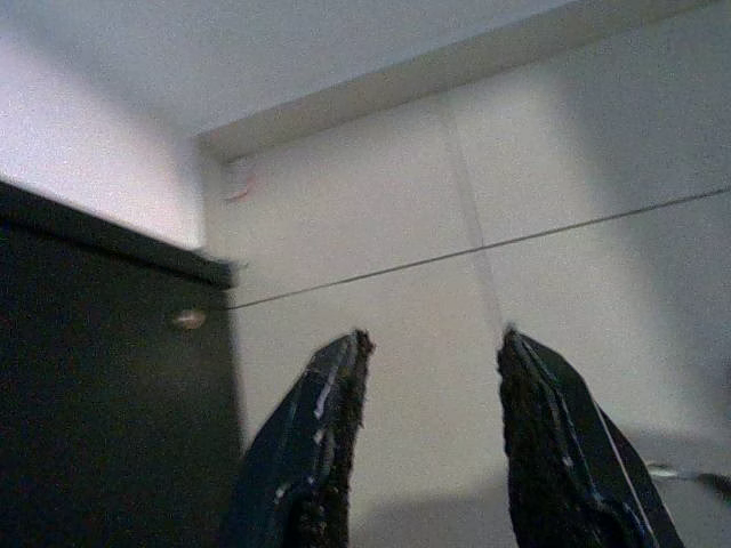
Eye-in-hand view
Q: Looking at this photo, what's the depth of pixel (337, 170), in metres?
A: That's 0.826 metres.
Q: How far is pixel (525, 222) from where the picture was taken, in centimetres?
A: Around 68.4 centimetres.
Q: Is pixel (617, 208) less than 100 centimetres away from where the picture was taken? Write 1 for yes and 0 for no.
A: 1
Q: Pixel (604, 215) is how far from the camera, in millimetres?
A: It's roughly 651 millimetres from the lens.
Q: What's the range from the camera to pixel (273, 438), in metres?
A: Looks like 0.075 metres.
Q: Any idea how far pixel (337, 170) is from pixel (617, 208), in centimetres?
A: About 45.0 centimetres apart.
